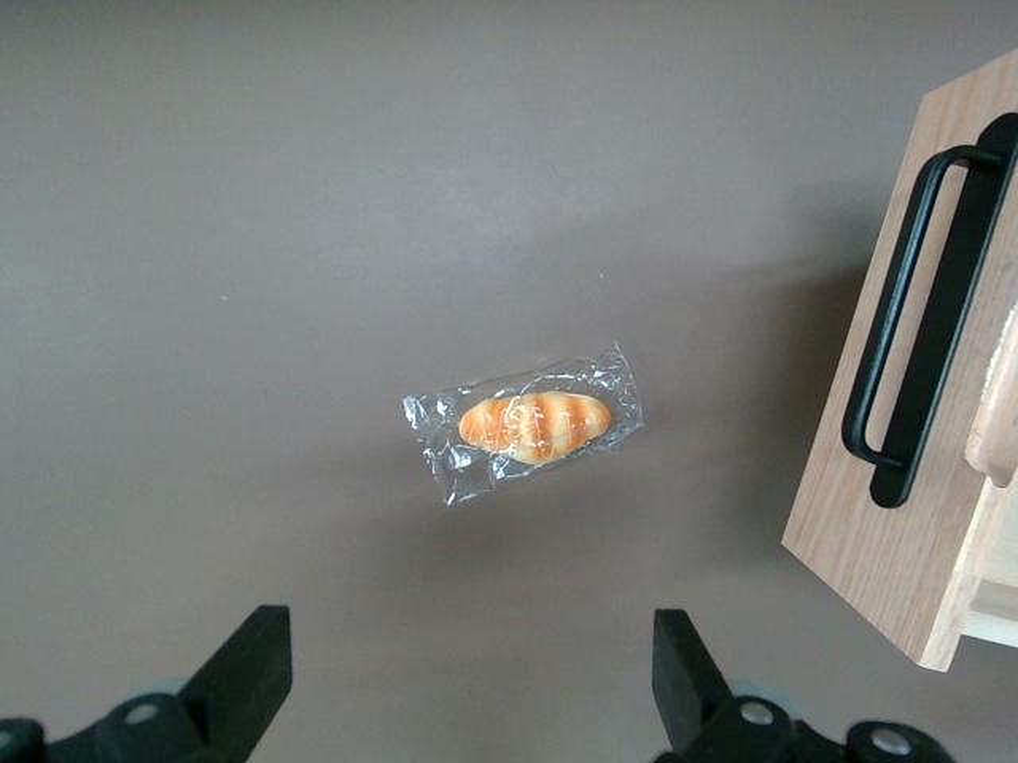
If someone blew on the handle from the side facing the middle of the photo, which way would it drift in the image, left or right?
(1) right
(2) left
1

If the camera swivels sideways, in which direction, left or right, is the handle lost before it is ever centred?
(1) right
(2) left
2

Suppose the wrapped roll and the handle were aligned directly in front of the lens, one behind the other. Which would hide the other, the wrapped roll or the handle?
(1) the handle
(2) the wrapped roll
1

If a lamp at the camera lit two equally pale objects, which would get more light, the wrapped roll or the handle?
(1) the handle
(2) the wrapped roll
1

